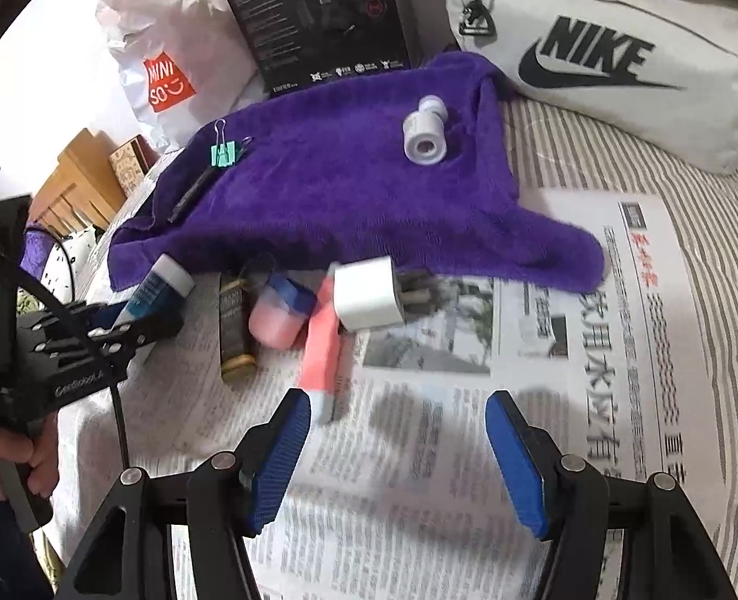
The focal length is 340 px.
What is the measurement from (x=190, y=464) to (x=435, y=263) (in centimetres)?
17.2

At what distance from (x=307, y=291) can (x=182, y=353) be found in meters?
0.11

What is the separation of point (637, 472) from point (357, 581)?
0.12 m

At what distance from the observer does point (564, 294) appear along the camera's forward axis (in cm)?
14.4

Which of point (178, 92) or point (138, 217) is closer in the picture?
point (138, 217)

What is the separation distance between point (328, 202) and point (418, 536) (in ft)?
0.67

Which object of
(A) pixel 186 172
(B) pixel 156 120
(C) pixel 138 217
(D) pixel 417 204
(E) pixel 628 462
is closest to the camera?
(E) pixel 628 462

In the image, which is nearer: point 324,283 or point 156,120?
point 324,283

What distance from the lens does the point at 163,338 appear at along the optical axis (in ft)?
0.63

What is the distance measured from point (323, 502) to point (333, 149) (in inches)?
10.16

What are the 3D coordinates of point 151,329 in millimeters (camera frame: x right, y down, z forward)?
(-139, 17, 180)

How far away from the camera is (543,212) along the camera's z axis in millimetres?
171

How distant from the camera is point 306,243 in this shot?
17.8 cm

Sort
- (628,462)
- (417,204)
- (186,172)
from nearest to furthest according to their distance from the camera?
(628,462)
(417,204)
(186,172)

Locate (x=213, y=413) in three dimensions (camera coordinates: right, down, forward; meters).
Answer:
(-0.088, 0.062, 0.165)

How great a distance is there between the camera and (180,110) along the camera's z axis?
362 mm

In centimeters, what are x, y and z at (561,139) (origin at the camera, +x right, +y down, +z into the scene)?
(14.9, -13.0, 21.1)

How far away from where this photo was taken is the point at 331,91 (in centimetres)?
29.0

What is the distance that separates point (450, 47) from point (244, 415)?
1.473 feet

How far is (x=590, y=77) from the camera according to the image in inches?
7.02

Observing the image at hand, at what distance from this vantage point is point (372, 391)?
0.15m

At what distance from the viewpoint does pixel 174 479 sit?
0.07m

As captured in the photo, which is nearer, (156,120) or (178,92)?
(178,92)
